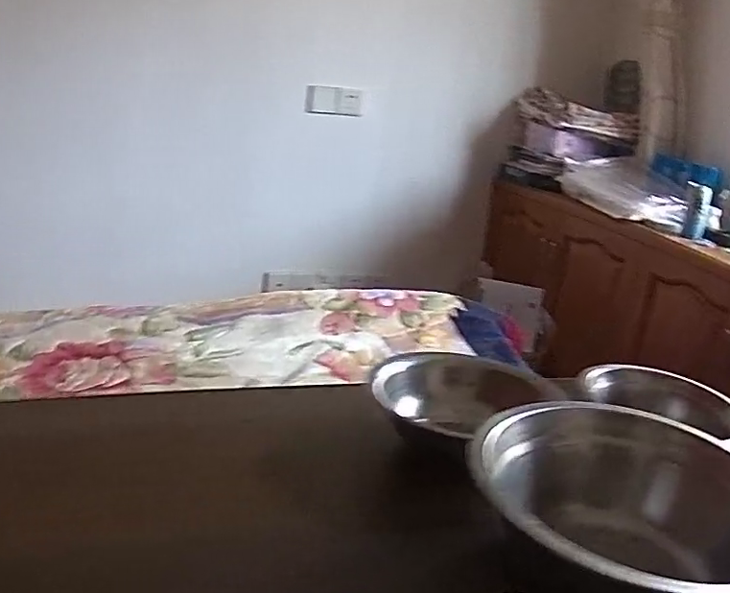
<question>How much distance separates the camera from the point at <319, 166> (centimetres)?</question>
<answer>Estimated at 219.8 centimetres.</answer>
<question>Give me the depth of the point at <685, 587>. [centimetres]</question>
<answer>Approximately 22.9 centimetres.</answer>
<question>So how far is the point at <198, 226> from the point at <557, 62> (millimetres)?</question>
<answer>I'd say 1320 millimetres.</answer>
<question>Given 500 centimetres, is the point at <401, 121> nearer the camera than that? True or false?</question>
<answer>true</answer>
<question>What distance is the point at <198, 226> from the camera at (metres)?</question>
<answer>Estimated at 2.125 metres.</answer>
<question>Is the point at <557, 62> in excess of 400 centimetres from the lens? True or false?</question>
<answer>false</answer>
